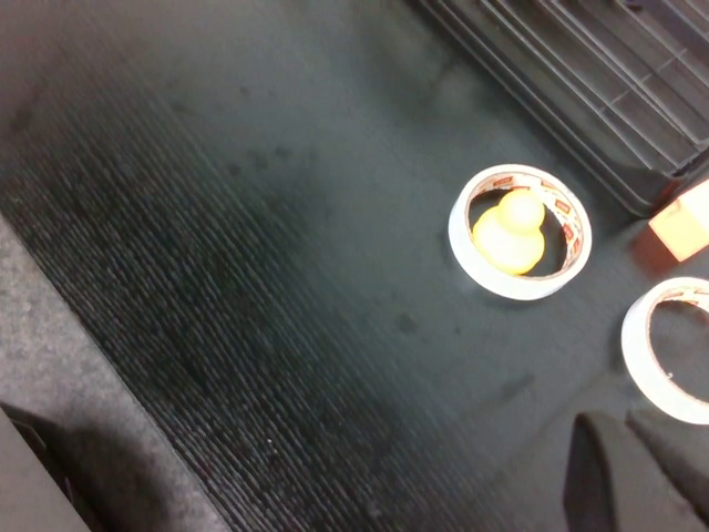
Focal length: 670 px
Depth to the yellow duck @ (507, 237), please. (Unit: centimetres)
The yellow duck @ (507, 237) lies at roughly 43.1 cm from the camera.

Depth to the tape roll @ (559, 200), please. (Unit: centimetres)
The tape roll @ (559, 200) lies at roughly 45.8 cm from the camera.

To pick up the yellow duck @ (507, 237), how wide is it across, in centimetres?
The breadth of the yellow duck @ (507, 237) is about 5.0 cm.

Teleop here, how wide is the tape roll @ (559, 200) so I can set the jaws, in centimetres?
The physical width of the tape roll @ (559, 200) comes out to 9.1 cm.

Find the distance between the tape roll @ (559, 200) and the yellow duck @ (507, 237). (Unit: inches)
The 3D distance between the tape roll @ (559, 200) and the yellow duck @ (507, 237) comes to 2.2 in.

